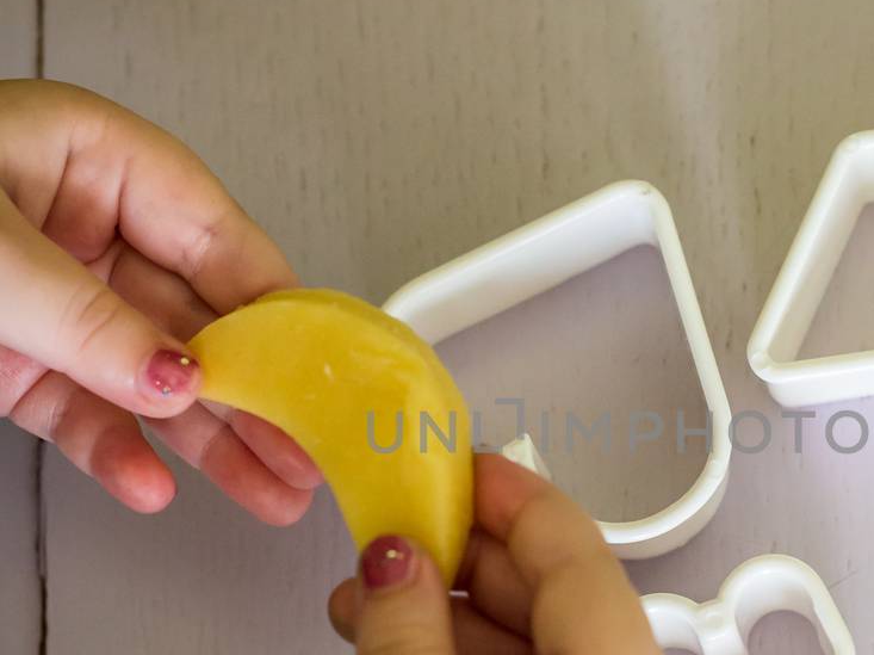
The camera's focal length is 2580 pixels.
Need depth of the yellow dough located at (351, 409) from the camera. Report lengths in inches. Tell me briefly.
Looking through the camera, the yellow dough located at (351, 409) is about 17.2 inches away.

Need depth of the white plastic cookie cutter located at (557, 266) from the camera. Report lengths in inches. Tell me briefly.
The depth of the white plastic cookie cutter located at (557, 266) is 20.2 inches.

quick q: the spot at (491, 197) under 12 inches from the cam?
no

